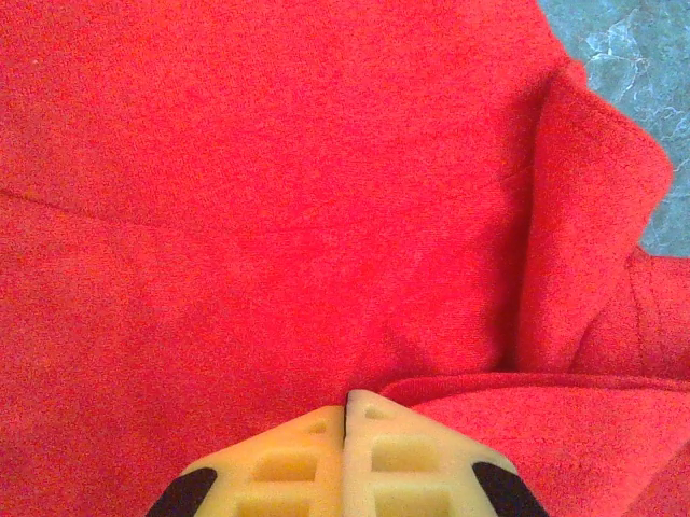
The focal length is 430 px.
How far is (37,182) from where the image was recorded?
9.5 centimetres

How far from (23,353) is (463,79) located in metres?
0.14

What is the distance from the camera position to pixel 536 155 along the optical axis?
0.13 metres

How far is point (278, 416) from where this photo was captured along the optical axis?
4.41 inches

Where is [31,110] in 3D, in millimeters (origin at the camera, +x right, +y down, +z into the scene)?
(-69, -33, 94)

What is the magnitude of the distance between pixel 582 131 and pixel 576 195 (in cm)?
1.8

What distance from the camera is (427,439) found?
0.07m

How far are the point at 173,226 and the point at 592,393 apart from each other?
116 millimetres

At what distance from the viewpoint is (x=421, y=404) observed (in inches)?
4.35

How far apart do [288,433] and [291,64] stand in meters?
0.09

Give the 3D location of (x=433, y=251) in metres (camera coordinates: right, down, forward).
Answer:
(0.028, -0.002, 0.126)

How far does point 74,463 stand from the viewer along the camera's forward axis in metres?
0.10

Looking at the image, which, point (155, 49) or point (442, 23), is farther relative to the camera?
point (442, 23)

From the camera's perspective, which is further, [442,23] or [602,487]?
[442,23]

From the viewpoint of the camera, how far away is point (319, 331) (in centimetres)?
11.5

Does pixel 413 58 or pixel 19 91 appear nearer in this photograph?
pixel 19 91

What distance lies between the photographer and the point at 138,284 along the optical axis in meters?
0.10

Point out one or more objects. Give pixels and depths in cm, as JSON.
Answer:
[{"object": "red t-shirt", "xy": [270, 214], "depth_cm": 11.1}]
